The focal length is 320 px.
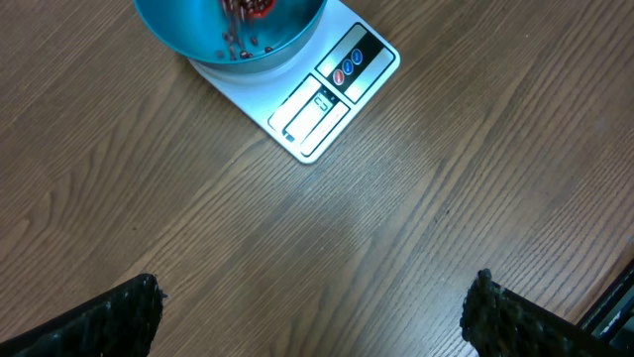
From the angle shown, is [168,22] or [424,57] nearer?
[168,22]

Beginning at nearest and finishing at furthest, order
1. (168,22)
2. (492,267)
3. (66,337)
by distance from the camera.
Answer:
(66,337), (168,22), (492,267)

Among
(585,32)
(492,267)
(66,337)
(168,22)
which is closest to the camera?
(66,337)

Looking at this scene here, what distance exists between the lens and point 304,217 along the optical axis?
13.10 inches

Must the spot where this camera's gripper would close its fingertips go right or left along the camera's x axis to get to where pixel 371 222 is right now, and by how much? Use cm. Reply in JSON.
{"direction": "right", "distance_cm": 5.6}

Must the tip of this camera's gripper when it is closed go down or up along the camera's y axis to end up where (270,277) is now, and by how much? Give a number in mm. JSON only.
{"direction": "down", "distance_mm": 66}

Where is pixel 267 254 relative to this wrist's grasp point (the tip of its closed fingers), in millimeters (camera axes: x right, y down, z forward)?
(-51, 43, 235)

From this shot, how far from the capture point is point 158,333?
1.067 feet

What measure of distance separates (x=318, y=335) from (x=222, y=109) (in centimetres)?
25.5

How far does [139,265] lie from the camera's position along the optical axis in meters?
0.333

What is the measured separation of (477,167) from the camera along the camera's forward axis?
13.11 inches

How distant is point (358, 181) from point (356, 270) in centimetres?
9.0

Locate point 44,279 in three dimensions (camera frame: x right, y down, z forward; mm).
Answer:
(-288, 105, 334)

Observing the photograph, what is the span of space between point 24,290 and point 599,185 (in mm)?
607

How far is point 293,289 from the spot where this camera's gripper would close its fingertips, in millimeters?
245

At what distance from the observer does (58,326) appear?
2.44 inches

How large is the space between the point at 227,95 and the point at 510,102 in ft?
0.971

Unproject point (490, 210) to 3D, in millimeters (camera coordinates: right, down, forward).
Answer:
(177, 32, 328)

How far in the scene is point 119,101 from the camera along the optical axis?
35.1 centimetres

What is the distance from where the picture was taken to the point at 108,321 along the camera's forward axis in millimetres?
72

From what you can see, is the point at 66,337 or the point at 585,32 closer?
the point at 66,337

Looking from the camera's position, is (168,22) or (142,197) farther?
(142,197)

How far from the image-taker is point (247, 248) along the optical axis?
331 millimetres

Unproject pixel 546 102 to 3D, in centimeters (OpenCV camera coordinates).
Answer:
(24.2, -8.1, 33.8)

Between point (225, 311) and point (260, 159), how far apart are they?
160mm

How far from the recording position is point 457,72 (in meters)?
0.344

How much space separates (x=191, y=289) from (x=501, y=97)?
0.381m
